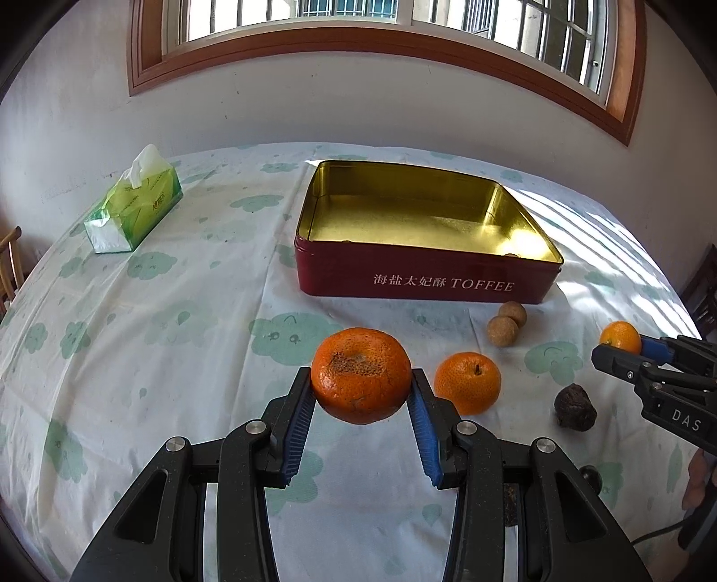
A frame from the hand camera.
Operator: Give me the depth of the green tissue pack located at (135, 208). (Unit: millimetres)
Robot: 235 mm.
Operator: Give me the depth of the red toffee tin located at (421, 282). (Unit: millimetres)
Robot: 208 mm.
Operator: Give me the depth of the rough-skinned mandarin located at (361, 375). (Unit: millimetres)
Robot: 99 mm.
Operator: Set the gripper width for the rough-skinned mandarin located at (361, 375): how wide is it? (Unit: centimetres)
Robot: 4.0 cm.
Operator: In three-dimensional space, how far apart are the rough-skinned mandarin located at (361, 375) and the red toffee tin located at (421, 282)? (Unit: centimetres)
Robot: 12.6 cm.
